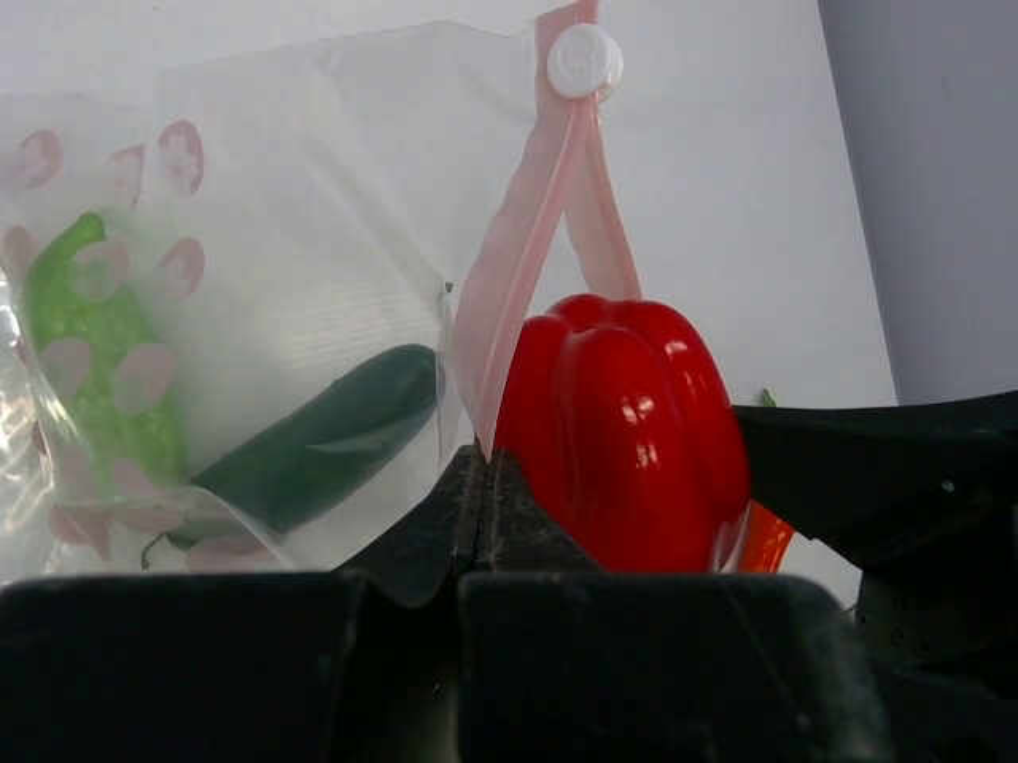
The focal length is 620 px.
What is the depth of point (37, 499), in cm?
27.3
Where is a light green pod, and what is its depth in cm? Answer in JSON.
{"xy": [72, 318], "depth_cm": 28.2}
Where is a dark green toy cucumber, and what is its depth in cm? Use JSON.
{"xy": [318, 453], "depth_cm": 33.3}
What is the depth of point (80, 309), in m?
0.284
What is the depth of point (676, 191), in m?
0.491
